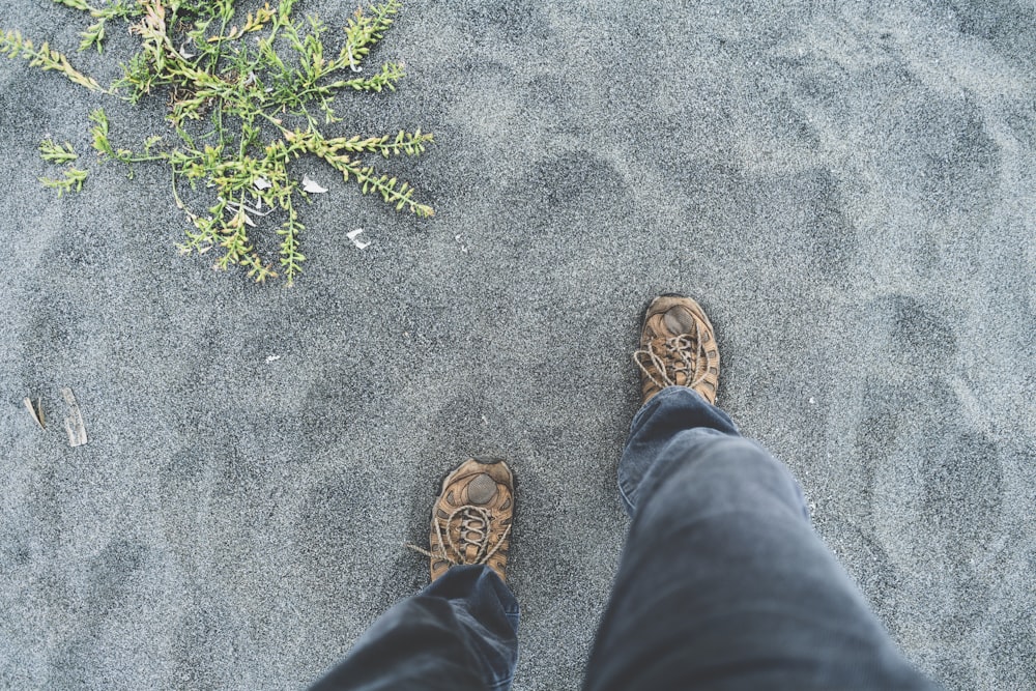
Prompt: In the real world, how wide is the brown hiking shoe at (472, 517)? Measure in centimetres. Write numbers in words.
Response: ten centimetres

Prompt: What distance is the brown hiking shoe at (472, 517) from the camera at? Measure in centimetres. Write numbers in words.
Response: ninety-five centimetres

